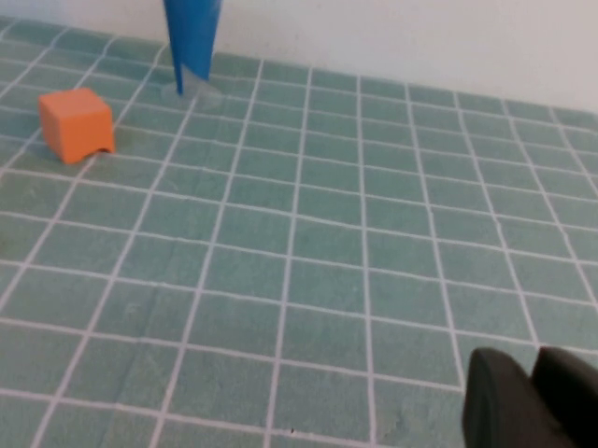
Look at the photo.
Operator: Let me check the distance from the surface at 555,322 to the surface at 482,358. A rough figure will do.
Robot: 9 in
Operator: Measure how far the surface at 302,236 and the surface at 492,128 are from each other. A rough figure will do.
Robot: 8 in
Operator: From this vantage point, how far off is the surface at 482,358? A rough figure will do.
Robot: 4 in
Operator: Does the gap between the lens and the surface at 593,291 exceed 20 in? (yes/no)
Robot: No
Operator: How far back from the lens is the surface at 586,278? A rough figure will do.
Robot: 13 in
